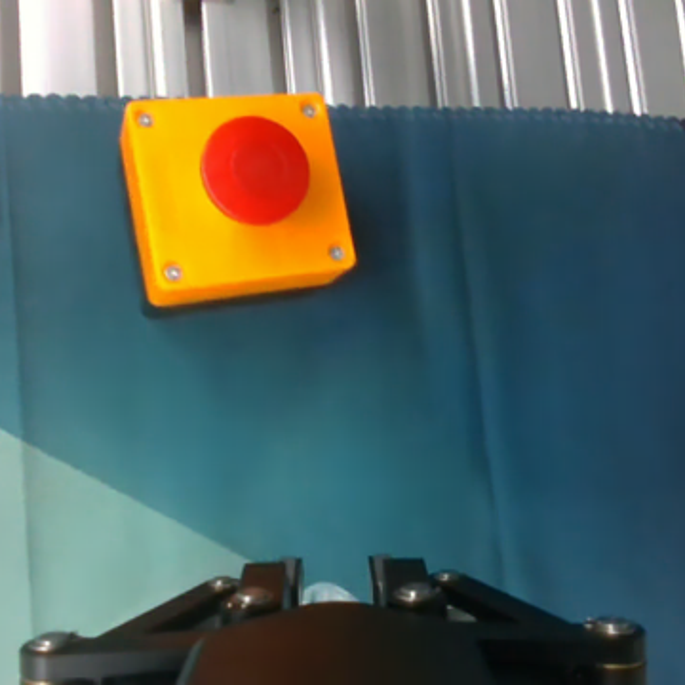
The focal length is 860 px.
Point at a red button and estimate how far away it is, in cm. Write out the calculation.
Pixel: (254, 162)
Opposite edges: (216, 131), (294, 209)
Span in pixels = sqrt((294 - 216)**2 + (209 - 131)**2) = 110 px
True span ~ 3.8 cm
Distance = focal length * true span / span in pixels = 860 * 3.8 / 110 = 29.7 cm
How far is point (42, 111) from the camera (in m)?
0.37
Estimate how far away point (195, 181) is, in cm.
32.0
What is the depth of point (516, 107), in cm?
44.6
